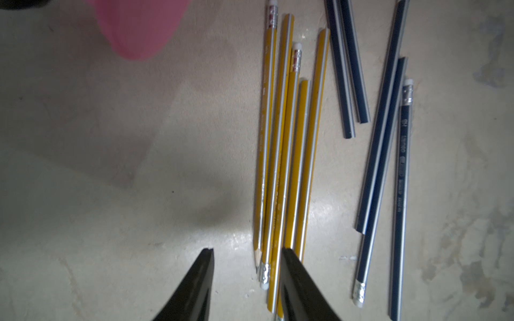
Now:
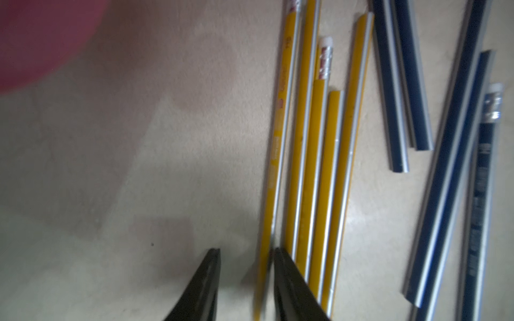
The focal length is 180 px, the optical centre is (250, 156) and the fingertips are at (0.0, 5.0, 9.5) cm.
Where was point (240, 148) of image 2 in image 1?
[238, 119]
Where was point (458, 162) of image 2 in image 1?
[388, 132]
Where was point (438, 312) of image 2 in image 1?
[378, 241]
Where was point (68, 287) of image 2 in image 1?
[105, 225]
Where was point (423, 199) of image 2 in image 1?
[366, 159]
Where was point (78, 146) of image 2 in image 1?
[118, 115]
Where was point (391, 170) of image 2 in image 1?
[344, 138]
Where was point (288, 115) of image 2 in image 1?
[271, 98]
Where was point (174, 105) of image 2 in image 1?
[191, 87]
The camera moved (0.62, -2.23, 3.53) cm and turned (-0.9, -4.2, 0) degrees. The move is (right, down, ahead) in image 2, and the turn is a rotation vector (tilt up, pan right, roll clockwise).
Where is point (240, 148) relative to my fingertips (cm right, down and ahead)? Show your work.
Same point in image 1: (238, 119)
Lens distortion: small, but non-square pixels can throw off triangulation
Estimated depth ≈ 9.1 cm
Right of the camera = (x - centre x) * depth / focal length = (240 - 250) * 9.1 / 180 = -0.5 cm
Down from the camera = (y - centre y) * depth / focal length = (148 - 156) * 9.1 / 180 = -0.4 cm
Offset = (right, down, depth) - fingertips = (-0.5, -0.4, 9.1) - (0.0, 5.0, 9.5) = (-0.5, -5.4, -0.4) cm
Between the fingers? no
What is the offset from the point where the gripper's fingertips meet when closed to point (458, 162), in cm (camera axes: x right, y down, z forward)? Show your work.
Same point in image 1: (388, 132)
Lens distortion: small
Without the rotation = (388, 132) rotated by (0.9, 4.2, 0) degrees = (411, 128)
Shift in x = 411 - 458 = -47 px
Pixels from centre = 411 - 250 = 161 px
Depth = (focal length * move right - pixels from centre * move ahead) / shift = (180 * 0.62 - 161 * 3.53) / (-47) = (111.6 - 568.33) / (-47) = -456.73 / (-47) = 9.7 cm
Right of the camera = (x - centre x) * depth / focal length = (458 - 250) * 9.7 / 180 = 11.2 cm
Down from the camera = (y - centre y) * depth / focal length = (162 - 156) * 9.7 / 180 = 0.3 cm
Offset = (right, down, depth) - fingertips = (11.2, 0.3, 9.7) - (0.0, 5.0, 9.5) = (11.2, -4.7, 0.2) cm
Between the fingers? no
